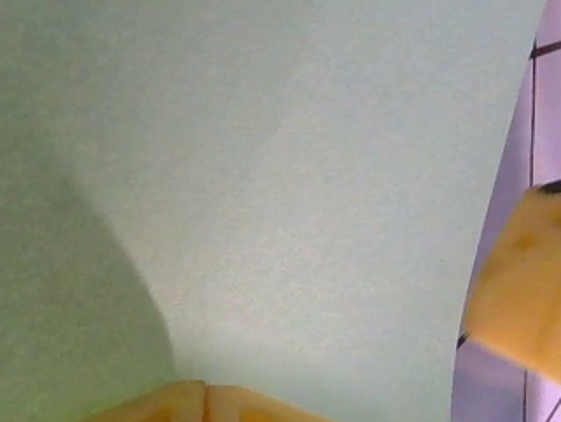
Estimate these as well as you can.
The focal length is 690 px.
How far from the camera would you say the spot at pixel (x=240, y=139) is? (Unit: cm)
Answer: I'd estimate 12.4 cm.
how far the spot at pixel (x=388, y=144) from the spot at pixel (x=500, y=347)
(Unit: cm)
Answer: roughly 4.8 cm
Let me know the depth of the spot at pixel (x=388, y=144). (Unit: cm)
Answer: It's roughly 15.8 cm from the lens.
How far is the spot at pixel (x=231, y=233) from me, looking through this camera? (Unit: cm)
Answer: The camera is 12.6 cm from the spot at pixel (x=231, y=233).
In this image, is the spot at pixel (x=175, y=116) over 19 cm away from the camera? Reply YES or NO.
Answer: NO
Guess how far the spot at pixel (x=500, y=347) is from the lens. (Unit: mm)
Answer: Looks like 147 mm.
